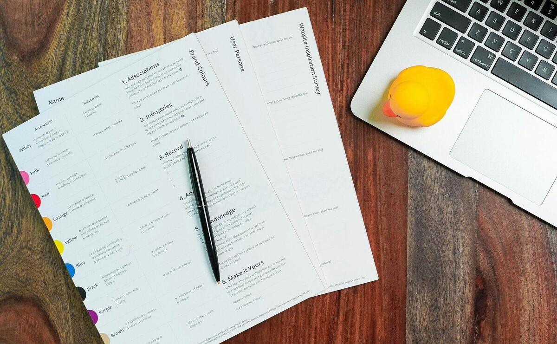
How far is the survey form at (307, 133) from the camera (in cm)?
53.4
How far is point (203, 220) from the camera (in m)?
0.505
